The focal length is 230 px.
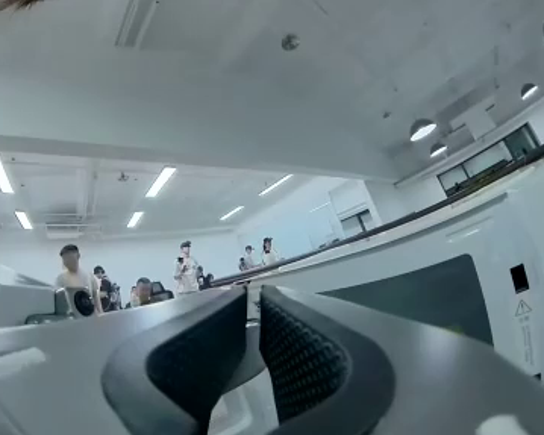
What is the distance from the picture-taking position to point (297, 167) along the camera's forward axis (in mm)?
3053

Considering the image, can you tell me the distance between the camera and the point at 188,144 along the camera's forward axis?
1.97m

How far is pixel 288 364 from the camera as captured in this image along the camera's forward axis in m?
0.09

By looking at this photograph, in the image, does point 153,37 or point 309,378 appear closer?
point 309,378

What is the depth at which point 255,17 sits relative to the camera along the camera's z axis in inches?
77.73

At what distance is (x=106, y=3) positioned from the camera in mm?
1179

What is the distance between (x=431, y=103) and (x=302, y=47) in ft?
11.63

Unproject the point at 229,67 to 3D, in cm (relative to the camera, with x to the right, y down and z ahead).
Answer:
(-53.2, -193.2, 252.6)

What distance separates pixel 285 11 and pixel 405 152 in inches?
190.48

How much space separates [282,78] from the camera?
2911 mm

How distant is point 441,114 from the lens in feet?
15.04

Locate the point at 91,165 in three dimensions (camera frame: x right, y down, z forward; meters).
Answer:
(-2.861, -0.725, 2.946)

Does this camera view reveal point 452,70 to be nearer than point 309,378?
No

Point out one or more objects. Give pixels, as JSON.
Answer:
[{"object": "small warning sticker", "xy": [526, 325]}]

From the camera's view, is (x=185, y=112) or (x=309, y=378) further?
(x=185, y=112)

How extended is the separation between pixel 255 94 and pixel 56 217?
5.05 m

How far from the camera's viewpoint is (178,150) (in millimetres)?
1887

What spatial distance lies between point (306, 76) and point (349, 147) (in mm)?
1719
